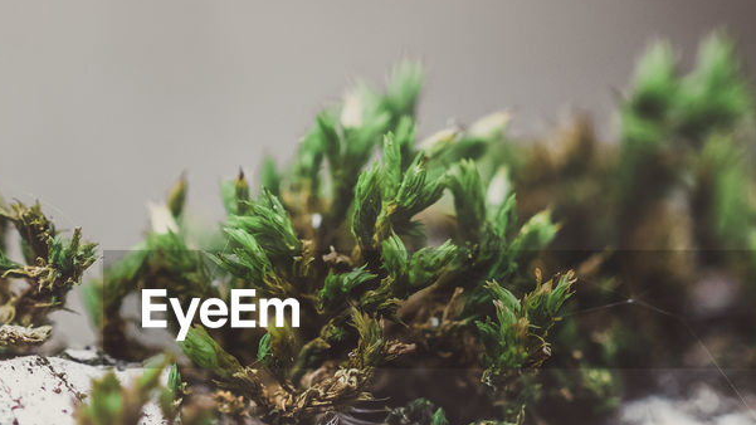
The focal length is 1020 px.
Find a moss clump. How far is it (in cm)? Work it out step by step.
Position in the image: (365, 277)
Opposite edges: (91, 299), (570, 277)
Span in pixels = √((570 − 91)² + (299 − 277)²) = 480 px
Actual span ≈ 3.0 cm
Distance = focal length × actual span / span in pixels = 1020 × 3.0 / 480 = 6.4 cm
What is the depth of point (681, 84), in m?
0.089
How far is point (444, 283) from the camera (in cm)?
6.4
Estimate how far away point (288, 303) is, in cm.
6.2
